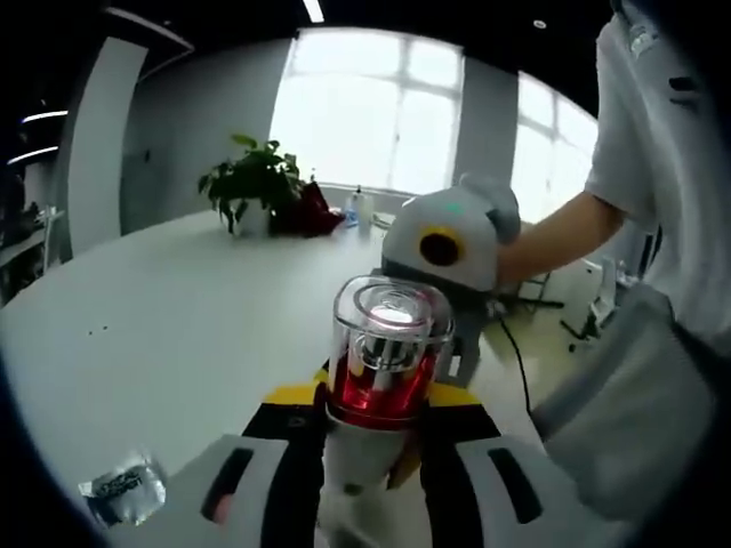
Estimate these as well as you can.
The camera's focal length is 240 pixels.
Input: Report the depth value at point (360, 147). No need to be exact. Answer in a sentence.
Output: The camera sees point (360, 147) at a depth of 204 cm.
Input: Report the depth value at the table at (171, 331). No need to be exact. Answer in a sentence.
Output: The camera sees the table at (171, 331) at a depth of 25 cm.
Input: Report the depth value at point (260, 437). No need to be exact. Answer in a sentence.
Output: The camera sees point (260, 437) at a depth of 6 cm.
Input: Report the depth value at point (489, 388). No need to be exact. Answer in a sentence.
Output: The camera sees point (489, 388) at a depth of 25 cm.
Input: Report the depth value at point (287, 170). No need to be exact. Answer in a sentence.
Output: The camera sees point (287, 170) at a depth of 71 cm.
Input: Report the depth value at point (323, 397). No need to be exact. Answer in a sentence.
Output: The camera sees point (323, 397) at a depth of 10 cm.
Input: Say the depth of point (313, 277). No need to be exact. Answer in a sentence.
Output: The estimated depth of point (313, 277) from the camera is 50 cm.
